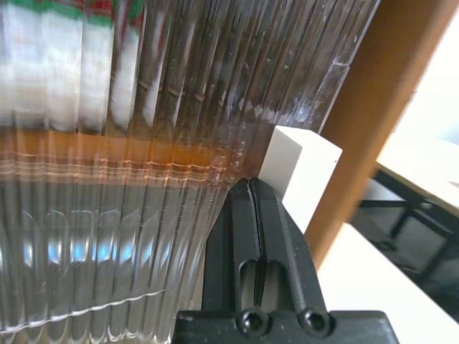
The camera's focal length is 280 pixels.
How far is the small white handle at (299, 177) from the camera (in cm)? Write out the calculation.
Actual size ≈ 2.4 cm
Edges: (263, 161), (324, 189)
Size in pixels = √((324 - 263)² + (189 - 161)²) = 67 px
Depth = focal length × actual size / size in pixels = 280 × 2.4 / 67 = 10.0 cm
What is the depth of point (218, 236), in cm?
7.1
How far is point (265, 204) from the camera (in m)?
0.10
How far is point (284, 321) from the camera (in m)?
0.07
